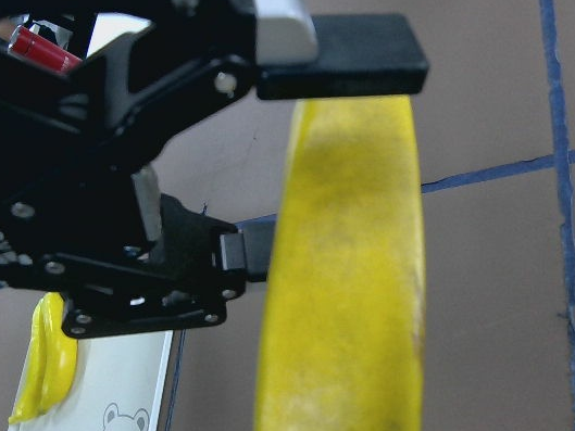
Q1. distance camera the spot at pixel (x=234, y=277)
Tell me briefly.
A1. 0.203 meters.

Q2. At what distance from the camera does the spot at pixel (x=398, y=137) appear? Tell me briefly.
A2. Close to 0.140 meters.

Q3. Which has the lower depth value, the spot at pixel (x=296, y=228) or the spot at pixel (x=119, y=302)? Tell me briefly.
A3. The spot at pixel (x=296, y=228), by the look of it.

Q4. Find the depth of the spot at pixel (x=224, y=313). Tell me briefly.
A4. 0.210 meters or so.

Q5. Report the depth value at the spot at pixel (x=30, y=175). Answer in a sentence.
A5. It's 0.131 meters away.

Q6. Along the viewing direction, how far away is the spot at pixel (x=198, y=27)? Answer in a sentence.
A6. I'd estimate 0.110 meters.

